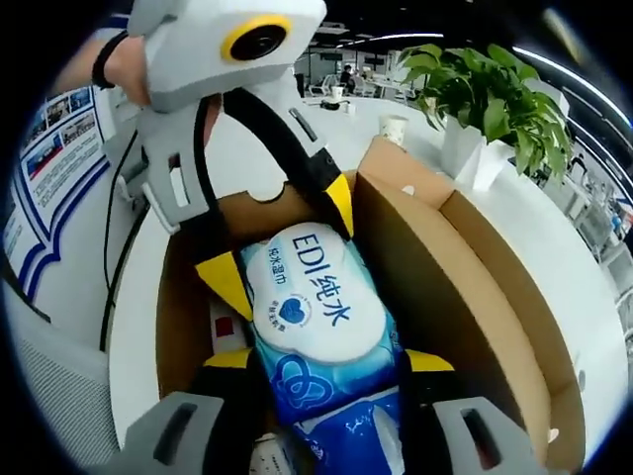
Tell me how far into the scene the spot at pixel 451,112 sits, measured from the camera. I need it in mm. Return JSON. Answer: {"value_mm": 265}
Need depth of the spot at pixel 383,189 from the camera. I need it in mm. Return JSON. Answer: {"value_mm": 157}
Could you estimate how far the spot at pixel 234,177 is from the camera? I need it in mm. Return JSON. Answer: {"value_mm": 334}
how far away is the spot at pixel 483,339 from the camera in this shot
I need it in mm. Return JSON. Answer: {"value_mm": 76}
What's farther from the viewpoint: the spot at pixel 374,257 or the spot at pixel 331,390? Return JSON. Answer: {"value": "spot at pixel 374,257"}
